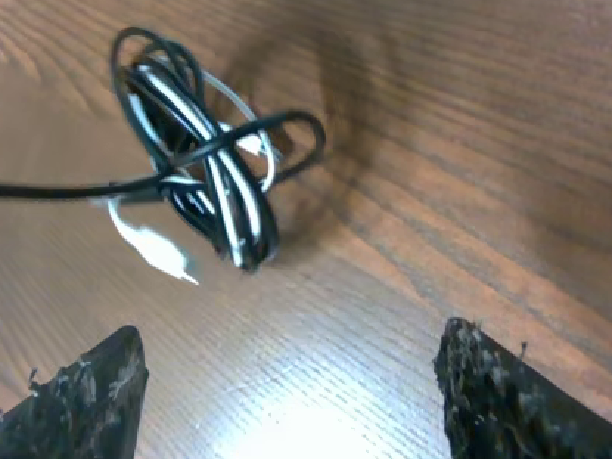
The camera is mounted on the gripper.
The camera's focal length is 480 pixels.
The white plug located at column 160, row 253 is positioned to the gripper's left.
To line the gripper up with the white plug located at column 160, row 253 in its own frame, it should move 73 mm left and 75 mm down.
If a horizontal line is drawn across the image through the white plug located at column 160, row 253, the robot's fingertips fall below it.
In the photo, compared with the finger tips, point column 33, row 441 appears lower.
